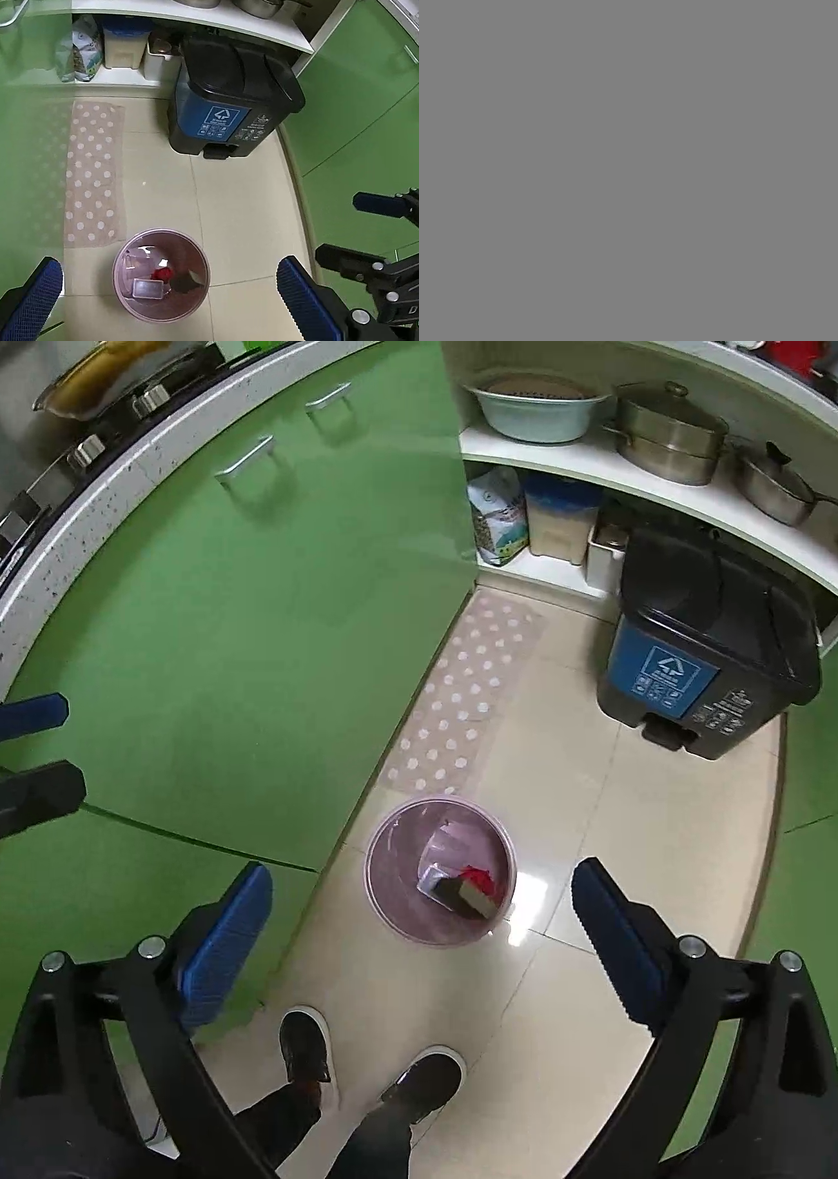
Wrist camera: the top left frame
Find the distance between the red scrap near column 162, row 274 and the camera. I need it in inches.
27
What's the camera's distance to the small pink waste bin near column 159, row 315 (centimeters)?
55
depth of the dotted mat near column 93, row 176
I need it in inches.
33
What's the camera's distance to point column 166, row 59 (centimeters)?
92
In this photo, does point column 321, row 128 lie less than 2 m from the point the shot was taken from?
Yep
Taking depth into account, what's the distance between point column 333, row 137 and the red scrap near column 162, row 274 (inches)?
30
